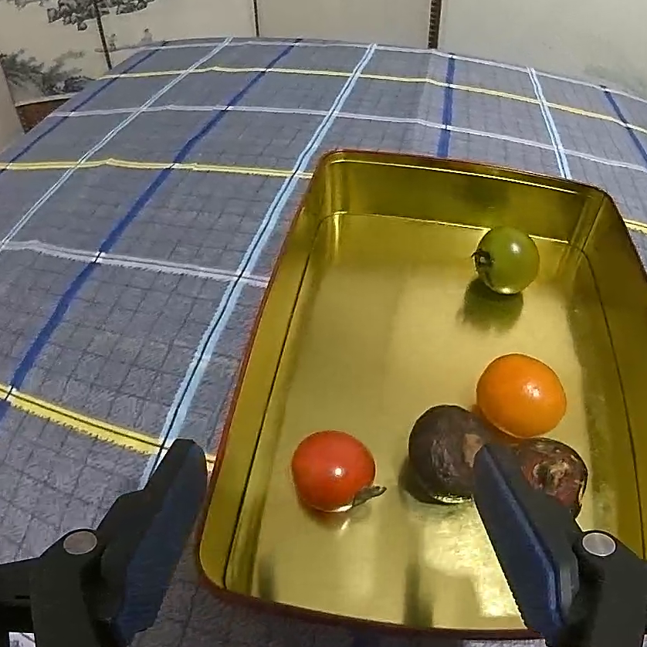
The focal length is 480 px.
Compare the depth of the green tomato at x=509, y=261 and the red tomato at x=333, y=466. Which is farther?
Options: the green tomato | the red tomato
Answer: the green tomato
Edge to edge, how wide is the red tomato at x=333, y=466?
Options: 1.8 centimetres | 5.1 centimetres | 3.1 centimetres | 1.1 centimetres
Answer: 3.1 centimetres
Along the viewing direction, how far away is the orange at x=521, y=397?
Options: 18.1 centimetres | 26.0 centimetres | 37.4 centimetres
Answer: 18.1 centimetres
Work out how far the dark brown fruit at x=551, y=466 is from the camera's viewpoint.
Options: 16.3 centimetres | 7.6 centimetres | 35.1 centimetres
Answer: 16.3 centimetres
